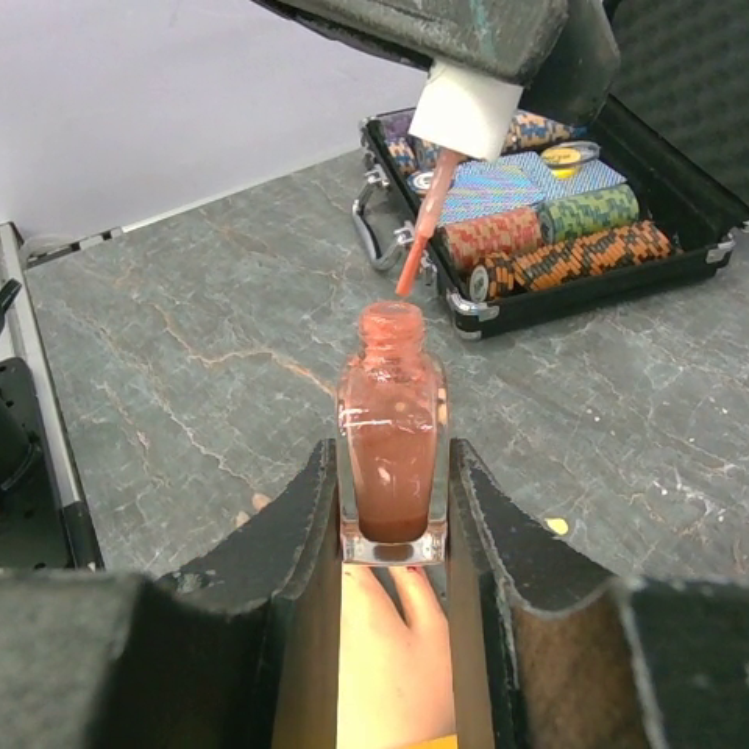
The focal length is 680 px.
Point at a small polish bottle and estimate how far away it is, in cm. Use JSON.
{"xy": [392, 414], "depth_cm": 11.9}
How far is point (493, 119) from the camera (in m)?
0.110
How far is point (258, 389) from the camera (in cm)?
45.6
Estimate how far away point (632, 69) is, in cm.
59.8
